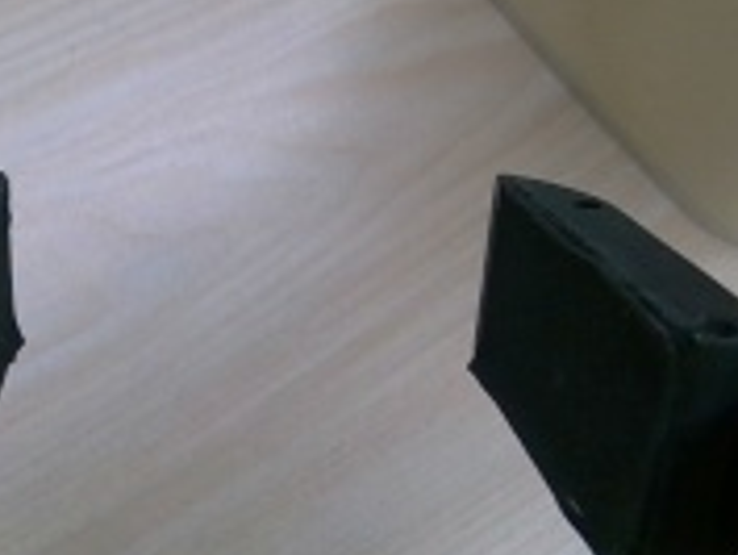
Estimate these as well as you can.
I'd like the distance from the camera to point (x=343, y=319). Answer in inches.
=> roughly 7.7 inches
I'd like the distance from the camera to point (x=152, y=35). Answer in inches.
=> roughly 8.3 inches
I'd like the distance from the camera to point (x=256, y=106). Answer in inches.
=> roughly 8.2 inches
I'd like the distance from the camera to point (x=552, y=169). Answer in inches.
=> roughly 8.6 inches
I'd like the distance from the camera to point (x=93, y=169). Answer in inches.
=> roughly 7.7 inches
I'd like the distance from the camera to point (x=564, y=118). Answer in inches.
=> roughly 8.8 inches
